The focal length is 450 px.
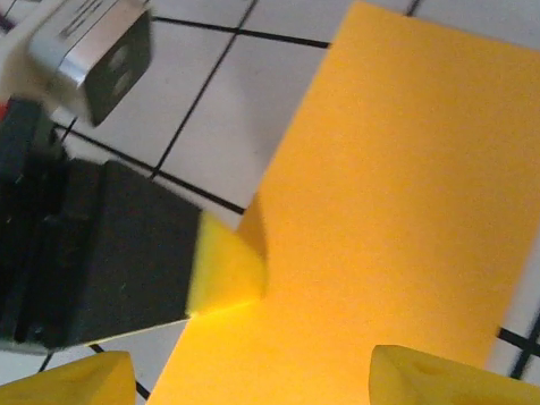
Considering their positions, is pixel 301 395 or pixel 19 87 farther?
pixel 301 395

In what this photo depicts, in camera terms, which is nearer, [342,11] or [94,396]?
[94,396]

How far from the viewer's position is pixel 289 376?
7.32 inches

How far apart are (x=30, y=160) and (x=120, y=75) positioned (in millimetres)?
63

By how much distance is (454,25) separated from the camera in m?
0.21

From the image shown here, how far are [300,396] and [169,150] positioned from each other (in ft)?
0.51

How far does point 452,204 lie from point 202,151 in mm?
133

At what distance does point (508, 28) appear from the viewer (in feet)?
0.67

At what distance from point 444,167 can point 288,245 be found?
7.5cm

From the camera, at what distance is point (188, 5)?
307mm

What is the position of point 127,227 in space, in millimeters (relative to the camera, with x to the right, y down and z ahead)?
(-44, 8, 135)

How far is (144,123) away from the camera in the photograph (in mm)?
282

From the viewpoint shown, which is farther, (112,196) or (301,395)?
(301,395)

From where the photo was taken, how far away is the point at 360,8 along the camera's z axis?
242 mm

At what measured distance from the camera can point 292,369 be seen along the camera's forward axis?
18.6 cm

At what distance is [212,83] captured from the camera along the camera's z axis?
26.9cm

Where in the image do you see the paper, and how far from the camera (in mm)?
(410, 213), 191 mm

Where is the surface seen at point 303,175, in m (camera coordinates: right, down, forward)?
(0.016, -0.013, 0.219)
